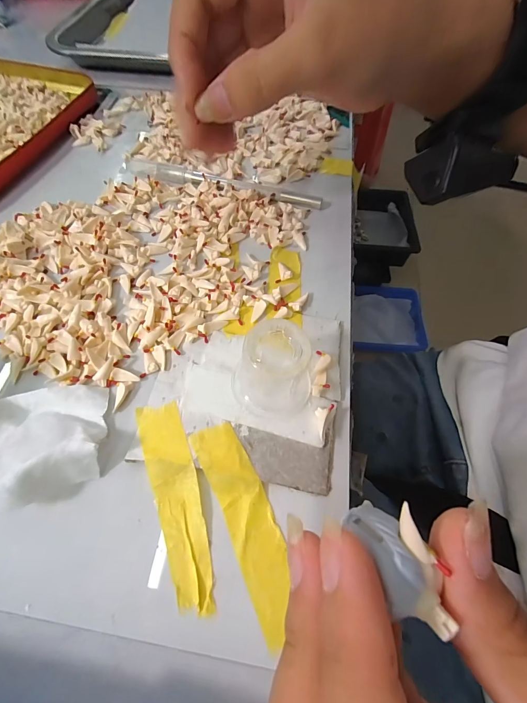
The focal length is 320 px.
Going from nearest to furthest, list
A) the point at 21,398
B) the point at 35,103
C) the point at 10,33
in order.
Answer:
the point at 21,398, the point at 35,103, the point at 10,33

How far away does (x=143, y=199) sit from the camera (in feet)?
0.76

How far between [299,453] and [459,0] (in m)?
0.21

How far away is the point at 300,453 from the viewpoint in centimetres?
14.6

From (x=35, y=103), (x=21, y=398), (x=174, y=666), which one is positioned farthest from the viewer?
(x=35, y=103)

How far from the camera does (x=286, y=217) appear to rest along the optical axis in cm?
22.2

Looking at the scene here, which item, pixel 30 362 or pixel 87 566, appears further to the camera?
pixel 30 362

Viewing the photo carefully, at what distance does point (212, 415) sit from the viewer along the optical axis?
5.91 inches

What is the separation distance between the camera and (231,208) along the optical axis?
0.22 meters

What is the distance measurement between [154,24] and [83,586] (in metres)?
0.64

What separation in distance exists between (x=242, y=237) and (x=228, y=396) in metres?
0.11

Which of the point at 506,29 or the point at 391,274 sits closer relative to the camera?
the point at 506,29

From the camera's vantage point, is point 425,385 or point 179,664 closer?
point 179,664

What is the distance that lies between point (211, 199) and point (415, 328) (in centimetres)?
98.1

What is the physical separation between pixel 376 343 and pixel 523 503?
0.82 metres

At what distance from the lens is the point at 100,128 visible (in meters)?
0.27

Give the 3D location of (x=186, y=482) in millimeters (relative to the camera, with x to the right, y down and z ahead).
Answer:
(-34, 57, 137)

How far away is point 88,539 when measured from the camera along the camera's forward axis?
0.427 feet

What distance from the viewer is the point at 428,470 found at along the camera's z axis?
269 millimetres

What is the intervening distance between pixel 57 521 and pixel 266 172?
0.832 feet

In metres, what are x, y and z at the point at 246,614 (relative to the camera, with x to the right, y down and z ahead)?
(-0.007, 0.099, 0.119)

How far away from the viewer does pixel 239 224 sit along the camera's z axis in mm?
214

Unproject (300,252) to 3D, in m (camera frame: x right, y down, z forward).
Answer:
(0.023, -0.064, 0.211)
